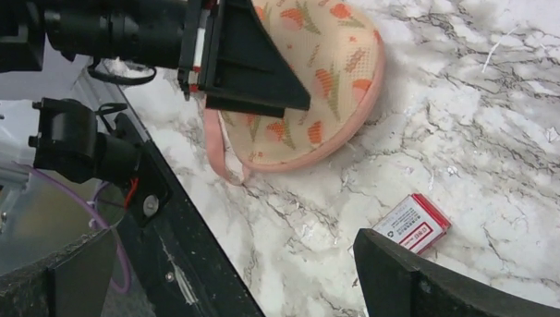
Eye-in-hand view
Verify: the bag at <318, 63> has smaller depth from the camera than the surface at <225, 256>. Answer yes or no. yes
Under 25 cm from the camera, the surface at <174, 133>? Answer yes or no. no
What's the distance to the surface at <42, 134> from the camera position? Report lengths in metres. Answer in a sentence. From the lens, the surface at <42, 134> is about 0.433 m away.
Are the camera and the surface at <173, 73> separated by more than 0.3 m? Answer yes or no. yes
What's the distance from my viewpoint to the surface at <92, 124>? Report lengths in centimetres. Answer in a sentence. From where the picture was taken, the surface at <92, 124> is about 48.0 cm away.
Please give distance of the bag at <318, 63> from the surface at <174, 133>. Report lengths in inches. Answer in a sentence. A straight line from the bag at <318, 63> to the surface at <174, 133> would be 9.7 in long.
